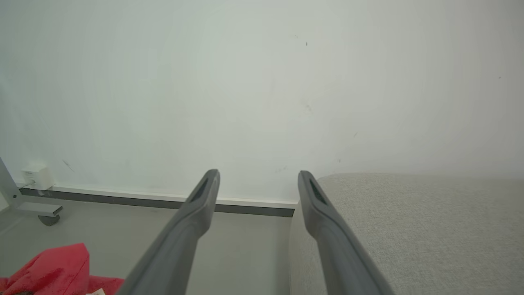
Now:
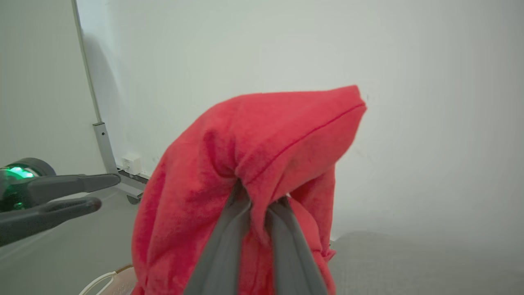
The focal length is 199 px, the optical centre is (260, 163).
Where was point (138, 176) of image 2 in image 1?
[51, 191]
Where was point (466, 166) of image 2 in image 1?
[395, 99]
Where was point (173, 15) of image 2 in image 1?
out of view
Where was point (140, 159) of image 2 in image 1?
[48, 168]
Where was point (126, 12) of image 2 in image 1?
out of view
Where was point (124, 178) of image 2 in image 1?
[30, 199]
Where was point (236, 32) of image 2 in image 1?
out of view
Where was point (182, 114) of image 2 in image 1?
[94, 96]
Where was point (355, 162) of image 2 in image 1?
[301, 115]
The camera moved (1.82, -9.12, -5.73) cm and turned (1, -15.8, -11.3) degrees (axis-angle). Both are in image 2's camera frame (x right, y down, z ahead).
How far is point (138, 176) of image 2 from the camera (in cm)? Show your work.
Match in image 1: (51, 191)
Lens distortion: too large to triangulate
Depth by eye ≈ 105.9 cm
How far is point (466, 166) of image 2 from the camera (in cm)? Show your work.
Match in image 1: (395, 99)
Lens distortion: too large to triangulate
Depth by eye ≈ 48.8 cm
